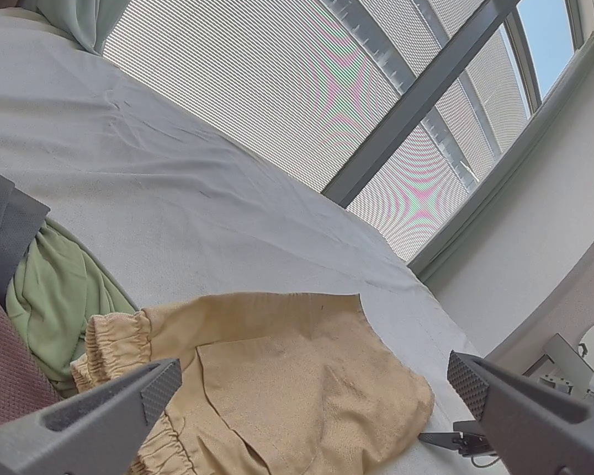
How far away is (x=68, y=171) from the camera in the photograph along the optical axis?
27.7 cm

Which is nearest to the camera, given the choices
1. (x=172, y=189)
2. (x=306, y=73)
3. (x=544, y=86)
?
(x=172, y=189)

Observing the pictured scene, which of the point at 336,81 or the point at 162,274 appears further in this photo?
the point at 336,81

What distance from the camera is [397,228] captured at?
1878 mm

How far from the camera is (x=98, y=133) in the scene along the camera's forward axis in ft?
1.285

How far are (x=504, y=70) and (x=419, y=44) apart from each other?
753 millimetres

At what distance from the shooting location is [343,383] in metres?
0.334

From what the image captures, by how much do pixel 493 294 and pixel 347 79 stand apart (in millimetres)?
1736

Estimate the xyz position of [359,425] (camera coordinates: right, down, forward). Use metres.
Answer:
(0.067, 0.212, 0.285)

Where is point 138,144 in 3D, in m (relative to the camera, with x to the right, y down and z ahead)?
(-0.291, -0.166, 0.469)

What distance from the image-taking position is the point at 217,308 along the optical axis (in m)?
0.214

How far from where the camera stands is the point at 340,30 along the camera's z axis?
1037mm

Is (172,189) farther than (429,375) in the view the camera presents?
No

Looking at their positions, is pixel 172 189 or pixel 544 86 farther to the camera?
pixel 544 86

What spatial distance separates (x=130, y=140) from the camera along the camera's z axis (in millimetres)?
451

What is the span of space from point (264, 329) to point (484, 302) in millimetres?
2069

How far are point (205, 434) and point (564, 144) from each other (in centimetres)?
264.1

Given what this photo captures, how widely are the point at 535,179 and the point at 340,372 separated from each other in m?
2.265

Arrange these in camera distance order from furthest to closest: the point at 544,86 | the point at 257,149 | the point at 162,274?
the point at 544,86 → the point at 257,149 → the point at 162,274

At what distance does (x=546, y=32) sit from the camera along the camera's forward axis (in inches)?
52.03

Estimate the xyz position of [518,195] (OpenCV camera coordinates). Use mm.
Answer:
(1650, -292, 1776)

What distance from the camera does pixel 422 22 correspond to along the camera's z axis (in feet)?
3.724

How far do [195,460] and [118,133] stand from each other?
0.508 meters
